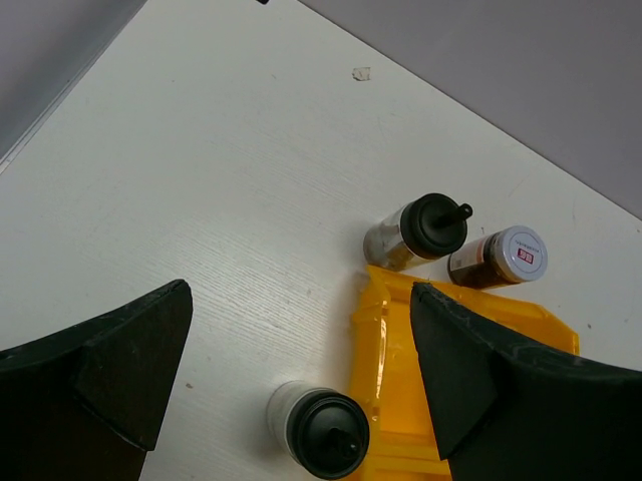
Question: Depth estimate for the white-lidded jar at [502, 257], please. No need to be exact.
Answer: 411 millimetres

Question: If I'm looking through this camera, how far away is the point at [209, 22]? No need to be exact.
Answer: 482 millimetres

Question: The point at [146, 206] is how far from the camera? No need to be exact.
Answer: 406 millimetres

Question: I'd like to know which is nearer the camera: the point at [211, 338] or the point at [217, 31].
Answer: the point at [211, 338]

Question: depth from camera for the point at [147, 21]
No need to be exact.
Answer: 459 millimetres

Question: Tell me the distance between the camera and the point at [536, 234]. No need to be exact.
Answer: 427 millimetres

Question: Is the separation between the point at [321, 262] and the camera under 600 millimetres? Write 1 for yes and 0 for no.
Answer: 1

